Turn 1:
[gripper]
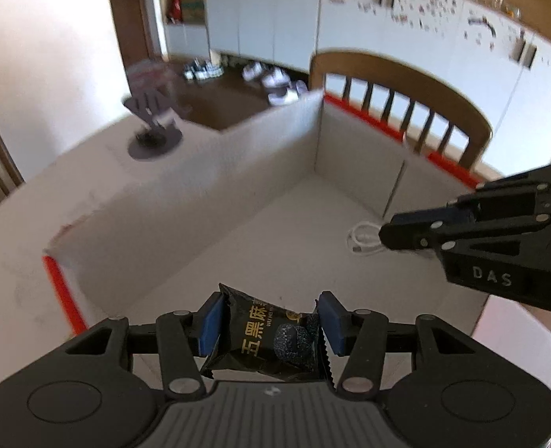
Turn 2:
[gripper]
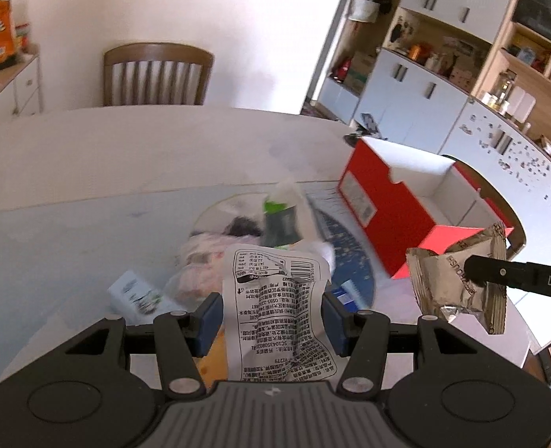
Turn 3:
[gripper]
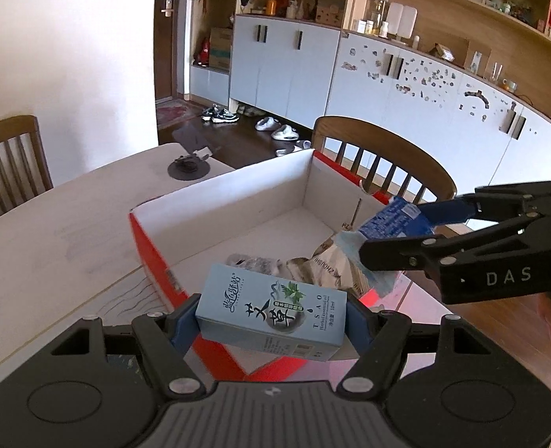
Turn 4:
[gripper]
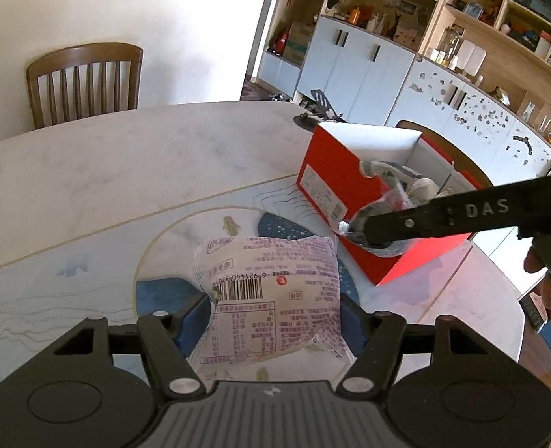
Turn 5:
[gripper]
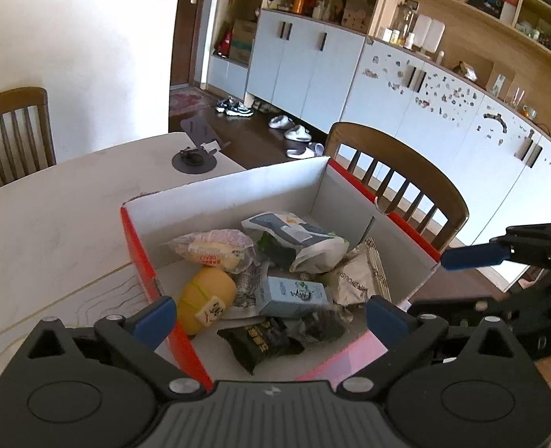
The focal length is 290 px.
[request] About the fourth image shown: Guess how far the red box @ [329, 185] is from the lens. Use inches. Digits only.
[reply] 15.4
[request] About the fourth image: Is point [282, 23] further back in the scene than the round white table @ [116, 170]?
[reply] yes
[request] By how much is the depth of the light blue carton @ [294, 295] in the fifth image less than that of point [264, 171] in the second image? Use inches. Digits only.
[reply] 7.7
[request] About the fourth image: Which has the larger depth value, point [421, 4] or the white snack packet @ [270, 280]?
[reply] point [421, 4]
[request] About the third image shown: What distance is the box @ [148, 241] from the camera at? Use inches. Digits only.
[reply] 10.1
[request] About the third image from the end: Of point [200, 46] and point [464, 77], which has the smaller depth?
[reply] point [464, 77]
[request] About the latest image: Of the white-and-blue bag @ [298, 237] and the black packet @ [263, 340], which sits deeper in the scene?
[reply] white-and-blue bag
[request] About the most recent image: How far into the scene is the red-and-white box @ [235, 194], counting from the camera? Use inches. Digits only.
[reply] 13.3
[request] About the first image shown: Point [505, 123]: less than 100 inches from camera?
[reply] yes
